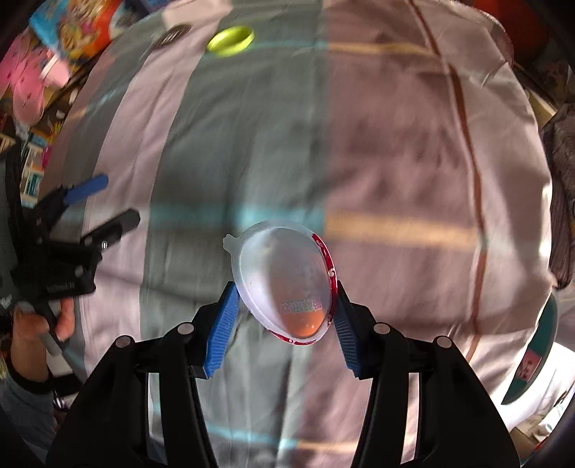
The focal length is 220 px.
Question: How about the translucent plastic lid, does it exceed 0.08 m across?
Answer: No.

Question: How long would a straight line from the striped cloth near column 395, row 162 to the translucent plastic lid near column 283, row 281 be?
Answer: Approx. 0.125 m.

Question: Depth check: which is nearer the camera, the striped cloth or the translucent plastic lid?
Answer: The translucent plastic lid.

